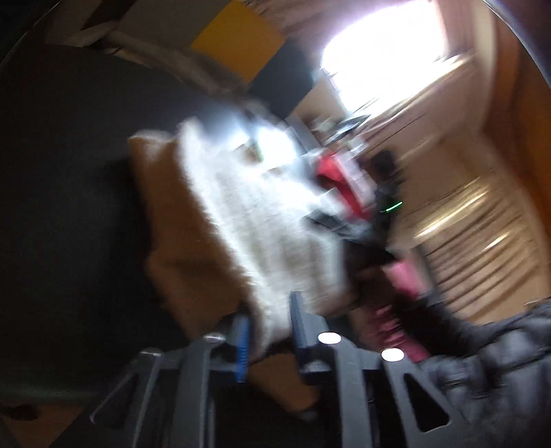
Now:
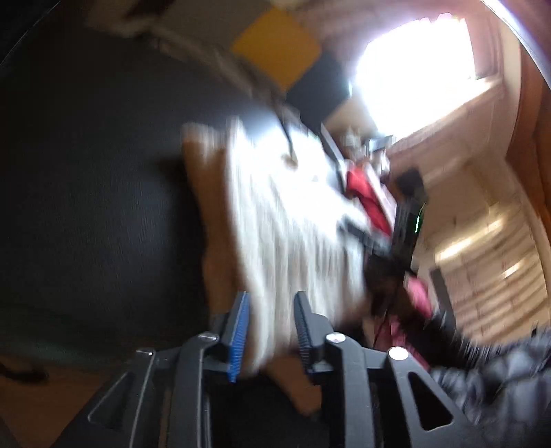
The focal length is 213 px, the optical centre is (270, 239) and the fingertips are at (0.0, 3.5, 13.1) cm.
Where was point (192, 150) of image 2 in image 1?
[141, 156]
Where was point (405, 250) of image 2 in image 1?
[383, 234]
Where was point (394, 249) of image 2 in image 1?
[373, 234]
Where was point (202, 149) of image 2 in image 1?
[153, 154]
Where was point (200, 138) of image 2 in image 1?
[150, 143]
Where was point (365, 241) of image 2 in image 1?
[341, 230]
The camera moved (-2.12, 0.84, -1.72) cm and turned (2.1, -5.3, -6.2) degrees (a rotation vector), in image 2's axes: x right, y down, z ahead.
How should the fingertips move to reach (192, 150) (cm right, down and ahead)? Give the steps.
Same point in image 1: (141, 156)
Lens distortion: too large to triangulate
Estimated depth: about 19.5 cm
Right of the camera: about -8.0 cm
Down from the camera: about -9.2 cm
Offset = (right, down, depth) - fingertips = (-8.0, -9.2, 19.5) - (0.0, 3.5, 13.1) = (-8.0, -12.7, 6.4) cm
Between the fingers? no
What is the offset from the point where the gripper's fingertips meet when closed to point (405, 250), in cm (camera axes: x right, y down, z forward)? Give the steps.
Same point in image 1: (383, 234)
Lens distortion: too large to triangulate
Estimated depth: about 28.9 cm
Right of the camera: about 21.4 cm
Down from the camera: about 1.7 cm
Offset = (right, down, depth) - fingertips = (21.4, 1.7, 28.9) - (0.0, 3.5, 13.1) = (21.4, -1.8, 15.8) cm
Between the fingers? no
